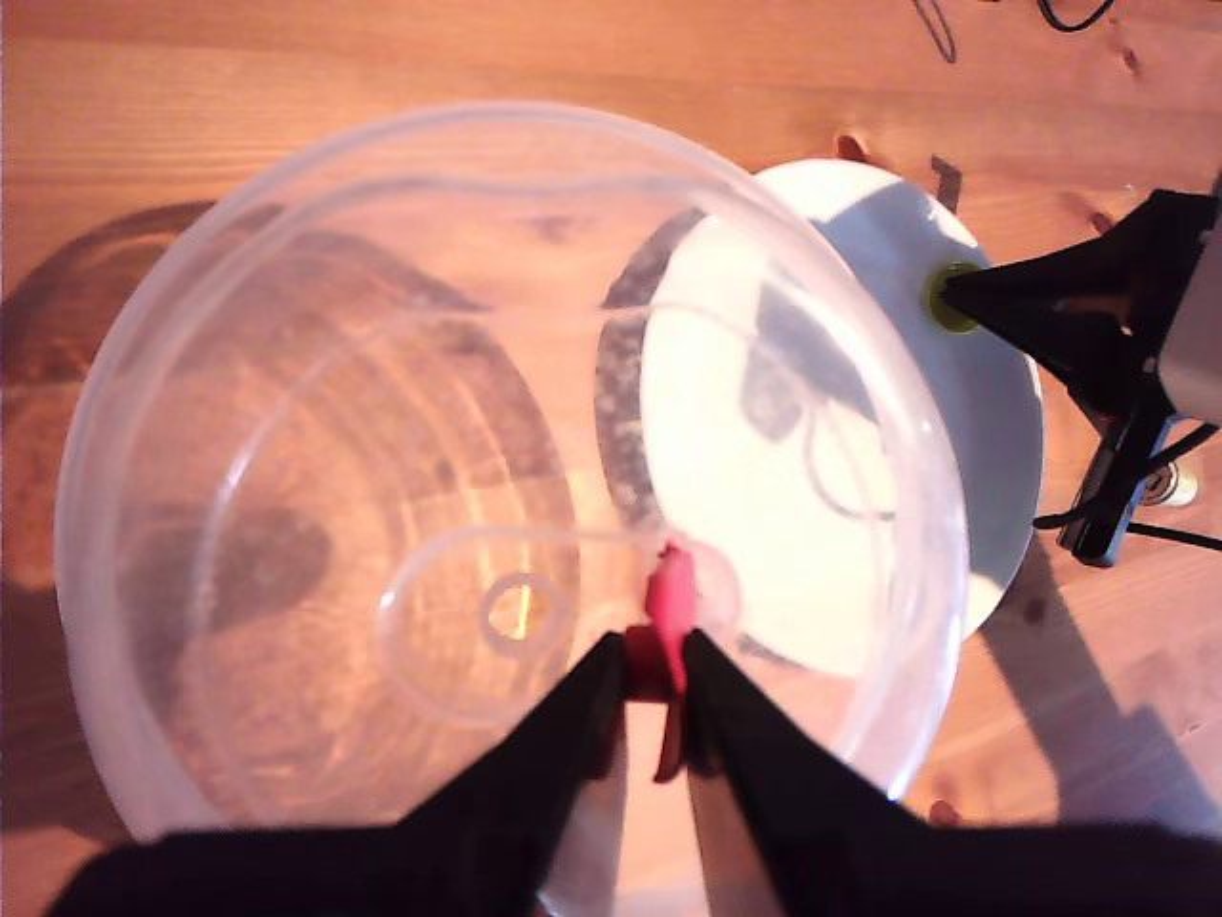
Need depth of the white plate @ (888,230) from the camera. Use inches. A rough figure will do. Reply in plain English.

14 inches.

